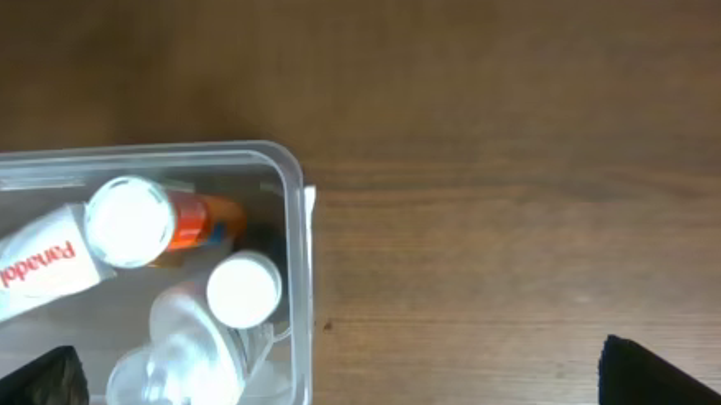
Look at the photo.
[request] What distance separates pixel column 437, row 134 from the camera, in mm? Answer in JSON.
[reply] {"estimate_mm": 337}
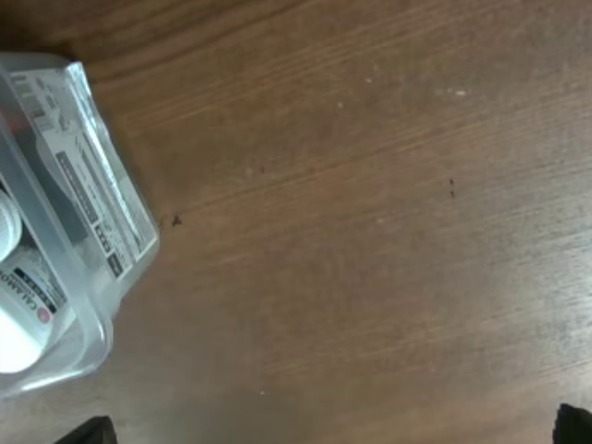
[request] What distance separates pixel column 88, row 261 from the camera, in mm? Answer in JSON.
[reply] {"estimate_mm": 214}
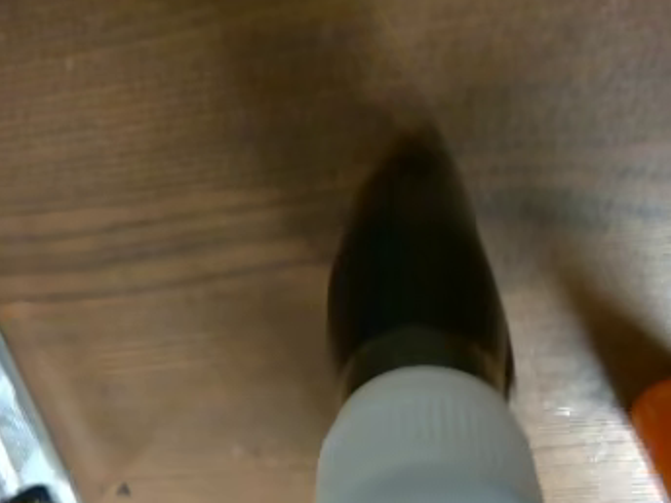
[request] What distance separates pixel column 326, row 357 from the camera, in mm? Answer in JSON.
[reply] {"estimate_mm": 196}
